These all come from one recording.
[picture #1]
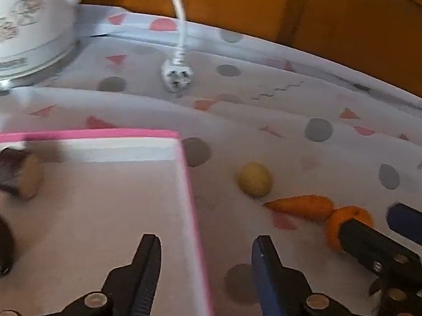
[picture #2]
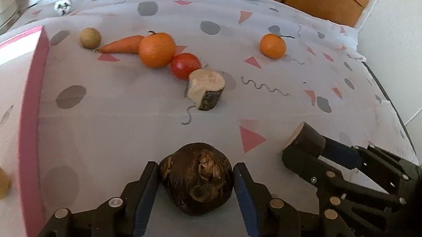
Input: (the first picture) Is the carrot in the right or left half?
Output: right
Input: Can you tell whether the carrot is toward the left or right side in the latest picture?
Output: left
